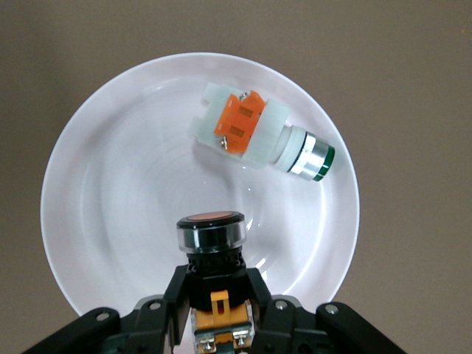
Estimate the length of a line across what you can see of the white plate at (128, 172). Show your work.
Actual size ≈ 18.1 cm
Opposite edges: (43, 187), (355, 179)
Size in the image = √((355 - 43)² + (187 - 179)²) = 312 px
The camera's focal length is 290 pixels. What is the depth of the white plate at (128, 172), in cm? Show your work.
Distance from the camera = focal length × actual size / size in the image = 290 × 18.1 / 312 = 16.8 cm
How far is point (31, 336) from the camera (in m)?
0.177
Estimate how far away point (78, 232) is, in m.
0.172
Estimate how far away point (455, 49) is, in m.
0.193
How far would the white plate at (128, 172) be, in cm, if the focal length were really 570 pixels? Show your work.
Distance from the camera = focal length × actual size / size in the image = 570 × 18.1 / 312 = 33.1 cm
